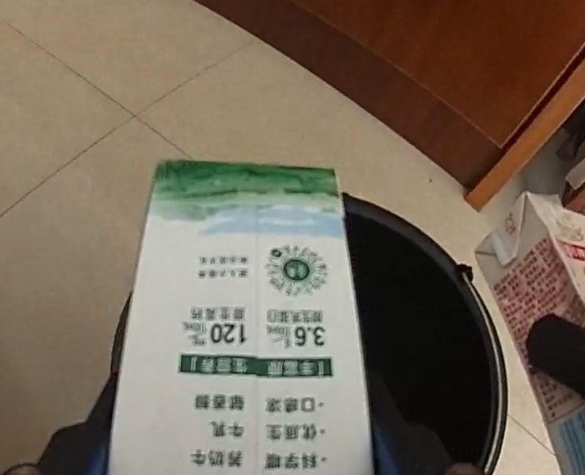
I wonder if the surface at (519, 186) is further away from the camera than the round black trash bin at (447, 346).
yes
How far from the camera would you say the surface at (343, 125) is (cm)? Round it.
Close to 72 cm.
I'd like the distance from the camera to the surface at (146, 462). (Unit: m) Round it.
Roughly 0.08 m.
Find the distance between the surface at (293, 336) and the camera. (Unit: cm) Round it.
Around 11 cm.
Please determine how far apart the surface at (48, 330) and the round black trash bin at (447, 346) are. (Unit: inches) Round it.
approx 15 in
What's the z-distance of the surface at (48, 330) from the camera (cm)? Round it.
Roughly 45 cm from the viewpoint.
